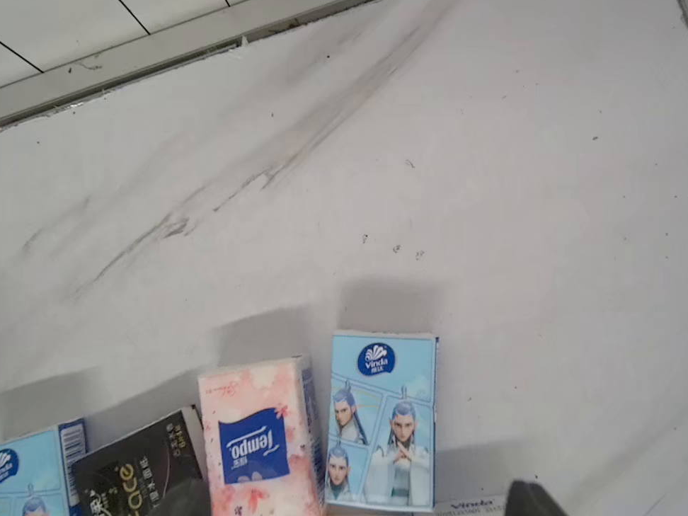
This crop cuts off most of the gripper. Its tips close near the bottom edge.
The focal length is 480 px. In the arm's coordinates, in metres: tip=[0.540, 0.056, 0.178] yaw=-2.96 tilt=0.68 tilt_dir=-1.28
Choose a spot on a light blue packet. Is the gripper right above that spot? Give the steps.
Light blue packet: at (385, 425)
Where the gripper would land: (385, 418)
Offset right in the image ~ -0.001 m
Offset up in the image ~ -0.004 m
Image right, in the arm's axes = (cos(yaw), sin(yaw)) = (cos(-2.96), sin(-2.96)) = (-0.984, -0.181)
Image up, in the arm's axes = (-sin(yaw), cos(yaw)) = (0.181, -0.984)
Move = offset right * image right + offset up * image up = -0.001 * (-0.984, -0.181) + (-0.004) * (0.181, -0.984) = (0.000, 0.004) m
Goal = tip + move = (0.540, 0.056) + (0.000, 0.004) = (0.540, 0.060) m
Length of the move = sqrt(0.000**2 + 0.004**2) = 0.004 m
Lined up (within 0.02 m)? 0.004 < 0.02, so yes
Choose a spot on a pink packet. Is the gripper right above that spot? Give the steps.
Pink packet: at (255, 445)
Where the gripper would land: (385, 418)
Offset right in the image ~ -0.061 m
Offset up in the image ~ -0.013 m
Image right, in the arm's axes = (cos(yaw), sin(yaw)) = (cos(-2.96), sin(-2.96)) = (-0.984, -0.181)
Image up, in the arm's axes = (-sin(yaw), cos(yaw)) = (0.181, -0.984)
Move = offset right * image right + offset up * image up = -0.061 * (-0.984, -0.181) + (-0.013) * (0.181, -0.984) = (0.058, 0.024) m
Goal = tip + move = (0.540, 0.056) + (0.058, 0.024) = (0.598, 0.080) m
Length of the move = sqrt(0.058**2 + 0.024**2) = 0.063 m
Lined up (within 0.02 m)? 0.063 >= 0.02, so no
